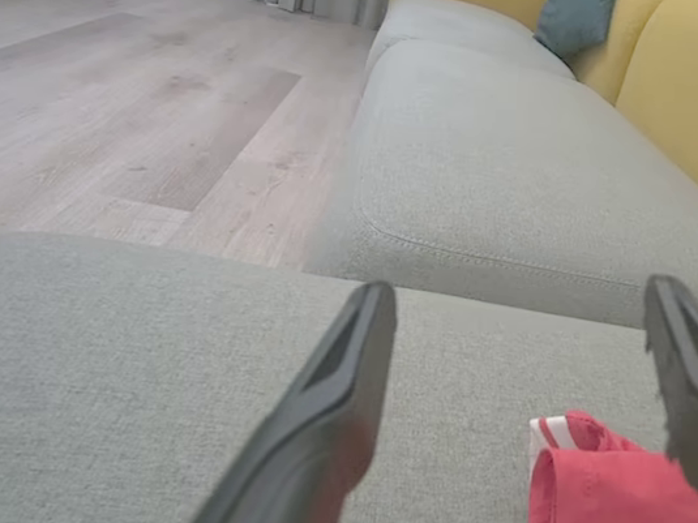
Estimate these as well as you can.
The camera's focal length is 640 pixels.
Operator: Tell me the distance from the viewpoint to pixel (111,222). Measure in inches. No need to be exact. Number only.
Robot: 48
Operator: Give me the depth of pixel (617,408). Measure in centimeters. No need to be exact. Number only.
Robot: 34
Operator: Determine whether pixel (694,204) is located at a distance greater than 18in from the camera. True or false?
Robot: true
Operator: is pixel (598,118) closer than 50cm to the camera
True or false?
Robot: false
